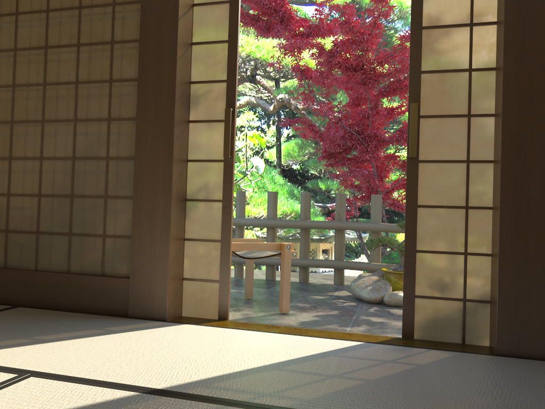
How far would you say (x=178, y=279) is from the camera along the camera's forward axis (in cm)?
292

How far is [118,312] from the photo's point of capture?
292 centimetres

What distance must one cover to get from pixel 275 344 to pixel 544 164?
1576 millimetres

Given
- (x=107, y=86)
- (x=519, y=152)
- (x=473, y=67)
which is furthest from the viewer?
(x=107, y=86)

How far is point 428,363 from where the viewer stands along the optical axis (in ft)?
6.98

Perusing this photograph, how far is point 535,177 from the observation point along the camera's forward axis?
2.29 metres

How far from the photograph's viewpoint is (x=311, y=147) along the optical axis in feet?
29.3

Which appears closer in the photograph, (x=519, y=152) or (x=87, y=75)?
(x=519, y=152)

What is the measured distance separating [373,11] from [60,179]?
3304 mm

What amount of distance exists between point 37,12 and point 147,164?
140cm

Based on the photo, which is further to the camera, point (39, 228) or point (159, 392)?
point (39, 228)

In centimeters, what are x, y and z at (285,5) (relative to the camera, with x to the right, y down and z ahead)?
(17, -256, 607)

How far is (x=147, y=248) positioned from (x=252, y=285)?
5.03 feet

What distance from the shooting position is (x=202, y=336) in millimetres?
2450

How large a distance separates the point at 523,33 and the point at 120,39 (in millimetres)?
2342

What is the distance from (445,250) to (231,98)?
5.06 feet

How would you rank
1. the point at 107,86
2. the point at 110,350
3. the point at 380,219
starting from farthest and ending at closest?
1. the point at 380,219
2. the point at 107,86
3. the point at 110,350

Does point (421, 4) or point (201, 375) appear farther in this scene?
point (421, 4)

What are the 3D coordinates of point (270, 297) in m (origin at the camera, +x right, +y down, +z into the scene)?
(-0.02, 0.85, 4.29)

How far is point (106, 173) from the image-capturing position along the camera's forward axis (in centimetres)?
303

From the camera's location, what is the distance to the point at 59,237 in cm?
311

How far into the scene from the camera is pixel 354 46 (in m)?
4.82

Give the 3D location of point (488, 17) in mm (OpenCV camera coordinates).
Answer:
(1174, -1015, 2561)
